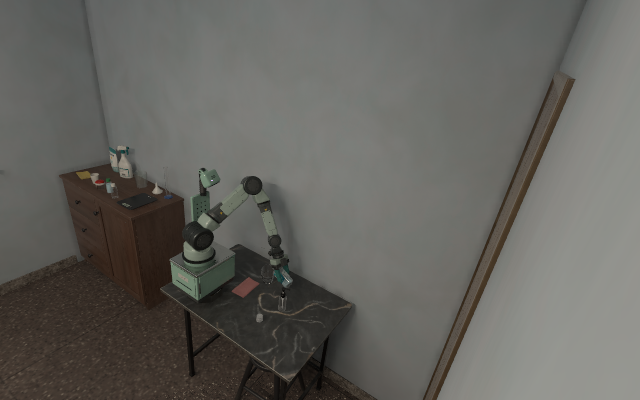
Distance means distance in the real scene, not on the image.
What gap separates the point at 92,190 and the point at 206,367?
1542 millimetres

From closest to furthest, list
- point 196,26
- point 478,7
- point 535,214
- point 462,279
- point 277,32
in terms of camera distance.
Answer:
point 535,214
point 478,7
point 462,279
point 277,32
point 196,26

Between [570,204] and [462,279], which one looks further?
[462,279]

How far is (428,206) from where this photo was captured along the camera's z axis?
4.942 feet

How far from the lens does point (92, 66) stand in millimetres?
2604

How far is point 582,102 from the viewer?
270mm

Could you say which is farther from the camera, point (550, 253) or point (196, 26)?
point (196, 26)

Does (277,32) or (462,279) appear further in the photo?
(277,32)

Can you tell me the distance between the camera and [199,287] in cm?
164.1

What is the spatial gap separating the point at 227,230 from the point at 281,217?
55.5 centimetres

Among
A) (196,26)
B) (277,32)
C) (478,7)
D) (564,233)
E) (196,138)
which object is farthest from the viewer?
(196,138)

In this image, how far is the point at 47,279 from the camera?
2790 millimetres

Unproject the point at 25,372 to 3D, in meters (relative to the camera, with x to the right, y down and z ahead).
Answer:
(-1.842, 1.079, 2.078)

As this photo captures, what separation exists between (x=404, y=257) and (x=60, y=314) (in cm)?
257.6

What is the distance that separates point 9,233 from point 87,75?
52.65 inches

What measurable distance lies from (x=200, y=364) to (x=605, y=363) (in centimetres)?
259.6

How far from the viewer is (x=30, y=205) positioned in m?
2.562

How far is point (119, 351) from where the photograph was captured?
228.0 cm

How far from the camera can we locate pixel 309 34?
5.092 feet

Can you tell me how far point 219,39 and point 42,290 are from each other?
97.48 inches

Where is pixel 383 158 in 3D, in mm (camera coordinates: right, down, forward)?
(296, -194, 1550)

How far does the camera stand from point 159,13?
2.046 metres

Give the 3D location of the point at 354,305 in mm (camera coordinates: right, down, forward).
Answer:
(202, 618, 1945)
